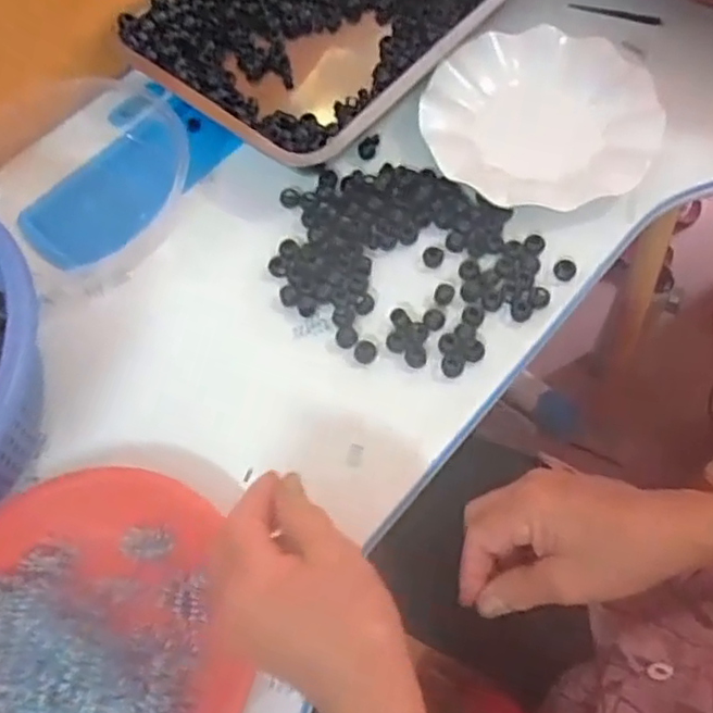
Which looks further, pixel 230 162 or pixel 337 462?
pixel 230 162

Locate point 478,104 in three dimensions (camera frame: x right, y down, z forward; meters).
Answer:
(0.101, -0.208, 0.585)

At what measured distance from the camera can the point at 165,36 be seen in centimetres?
59.9

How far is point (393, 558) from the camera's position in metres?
0.510

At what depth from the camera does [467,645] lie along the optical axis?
498mm

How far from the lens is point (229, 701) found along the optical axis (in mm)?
421

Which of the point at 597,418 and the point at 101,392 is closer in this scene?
the point at 101,392

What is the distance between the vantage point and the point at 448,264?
1.722 ft

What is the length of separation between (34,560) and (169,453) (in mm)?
100

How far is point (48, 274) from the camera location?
1.816 ft

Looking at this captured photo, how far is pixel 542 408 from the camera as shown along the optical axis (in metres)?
1.113

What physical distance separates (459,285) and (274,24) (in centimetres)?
31.2

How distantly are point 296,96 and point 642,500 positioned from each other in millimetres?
424

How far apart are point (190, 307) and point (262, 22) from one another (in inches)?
11.26

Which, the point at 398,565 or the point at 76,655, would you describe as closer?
the point at 76,655

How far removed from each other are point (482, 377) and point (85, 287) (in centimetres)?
30.4

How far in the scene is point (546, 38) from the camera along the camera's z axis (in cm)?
59.3

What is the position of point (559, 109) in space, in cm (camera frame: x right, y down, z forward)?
(16.7, -20.4, 58.2)

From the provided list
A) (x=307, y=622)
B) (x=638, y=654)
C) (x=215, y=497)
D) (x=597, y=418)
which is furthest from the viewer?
(x=597, y=418)

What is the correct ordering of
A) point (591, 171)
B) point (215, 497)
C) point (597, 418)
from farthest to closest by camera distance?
1. point (597, 418)
2. point (591, 171)
3. point (215, 497)

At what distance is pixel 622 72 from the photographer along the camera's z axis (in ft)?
1.923

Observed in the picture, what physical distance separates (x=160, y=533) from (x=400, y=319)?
0.685ft

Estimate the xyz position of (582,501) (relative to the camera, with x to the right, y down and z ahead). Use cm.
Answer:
(12.5, 8.0, 40.2)
